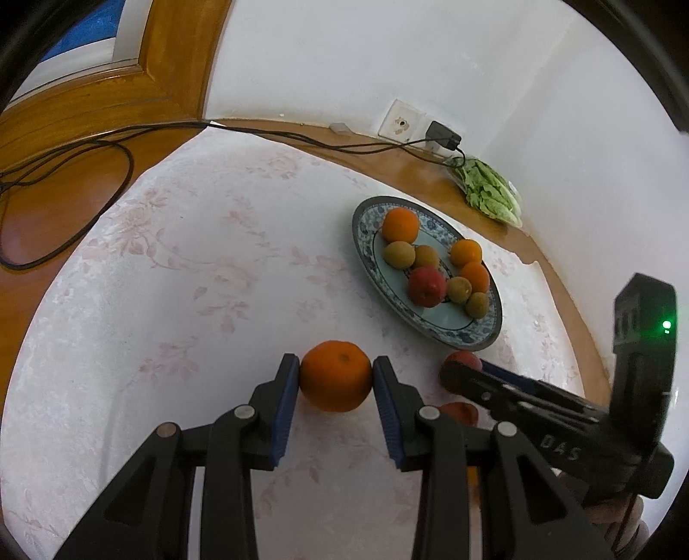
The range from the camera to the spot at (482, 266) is 231 mm.
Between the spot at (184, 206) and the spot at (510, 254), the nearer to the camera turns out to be the spot at (184, 206).
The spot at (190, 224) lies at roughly 168 mm from the camera.
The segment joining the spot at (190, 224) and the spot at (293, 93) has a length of 302 mm.
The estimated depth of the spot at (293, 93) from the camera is 317 mm.
